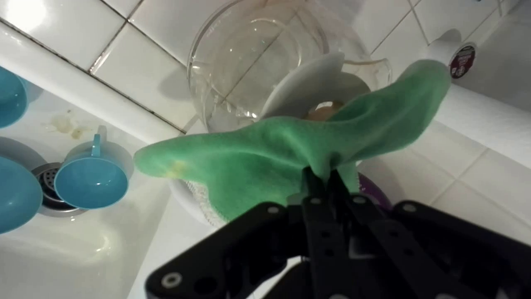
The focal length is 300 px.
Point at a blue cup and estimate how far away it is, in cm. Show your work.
Position in the image: (91, 182)
Edge pixels: (66, 202), (116, 159)
Size in pixels = √((116 - 66)² + (202 - 159)²) = 66 px
Actual size ≈ 10.3 cm
Distance = focal length × actual size / size in pixels = 300 × 10.3 / 66 = 46.8 cm
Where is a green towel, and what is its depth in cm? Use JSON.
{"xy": [246, 162], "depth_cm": 17.5}
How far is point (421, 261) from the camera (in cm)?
8.5
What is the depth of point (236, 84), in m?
0.317
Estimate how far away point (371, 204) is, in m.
0.126
